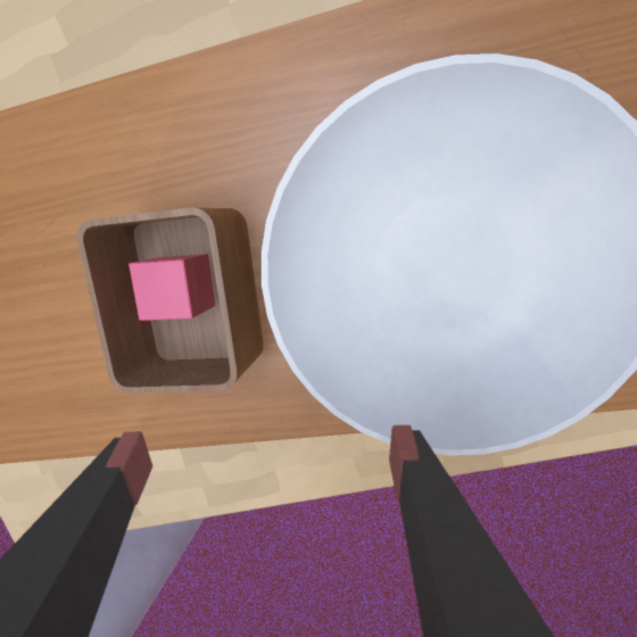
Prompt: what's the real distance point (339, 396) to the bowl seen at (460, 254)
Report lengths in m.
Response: ~0.099 meters

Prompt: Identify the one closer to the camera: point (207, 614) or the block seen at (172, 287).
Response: the block seen at (172, 287)

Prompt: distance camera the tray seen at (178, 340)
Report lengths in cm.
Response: ~26.7 centimeters

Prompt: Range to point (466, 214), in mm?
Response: ~218 millimeters

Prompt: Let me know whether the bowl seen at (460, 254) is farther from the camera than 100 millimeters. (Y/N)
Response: Y

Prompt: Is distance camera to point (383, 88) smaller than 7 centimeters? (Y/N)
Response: N

